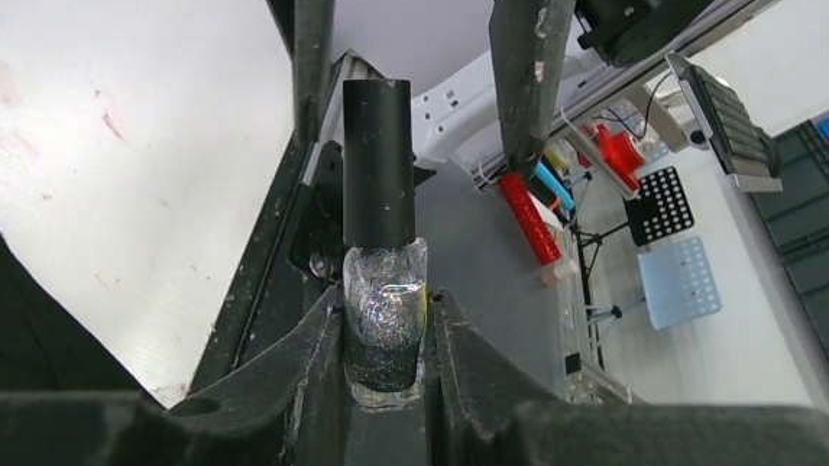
Operator: How long is the black cap physically?
Robot: 3.5 cm
Operator: Let me check the distance from the glittery nail polish bottle located at x=382, y=337 to the black cap located at x=379, y=165.
Robot: 3.5 cm
Operator: To grasp the black cap, what opening width is needed?
Robot: 1.5 cm
Operator: Give the depth of the black cap relative to the camera.
Robot: 11.9 cm
